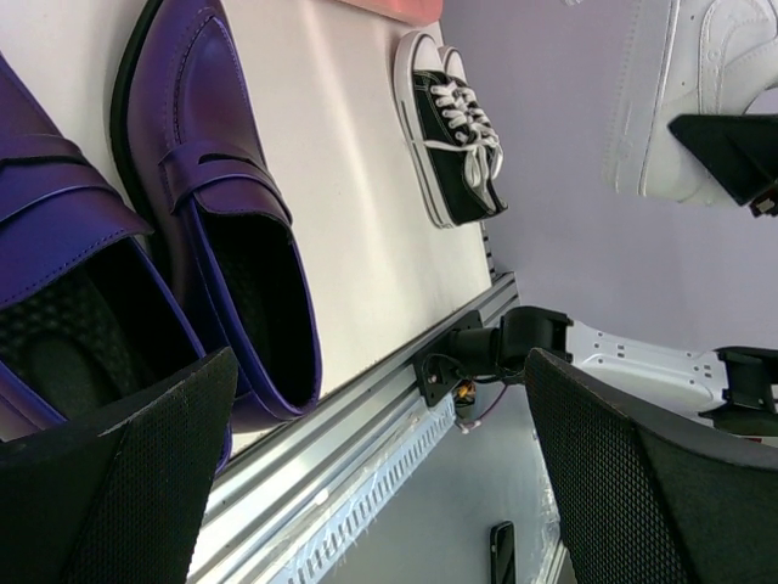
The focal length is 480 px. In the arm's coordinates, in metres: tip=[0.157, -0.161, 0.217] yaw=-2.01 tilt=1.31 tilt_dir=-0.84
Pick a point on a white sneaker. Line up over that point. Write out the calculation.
White sneaker: pixel (700, 55)
Spot straight below the gripper: (106, 371)
Offset right in the image ~ 0.234 m
Offset up in the image ~ 0.218 m
Image right, in the arm's axes = (cos(yaw), sin(yaw)) = (cos(-2.01), sin(-2.01)) = (-0.425, -0.905)
Image up, in the arm's axes = (-sin(yaw), cos(yaw)) = (0.905, -0.425)
Move = offset right * image right + offset up * image up = 0.234 * (-0.425, -0.905) + 0.218 * (0.905, -0.425) = (0.098, -0.304) m
Goal = tip + move = (0.157, -0.161) + (0.098, -0.304) = (0.255, -0.465) m
Distance to move = sqrt(0.098**2 + (-0.304)**2) = 0.319 m
Lined up already (within 0.02 m)? 0.319 >= 0.02, so no
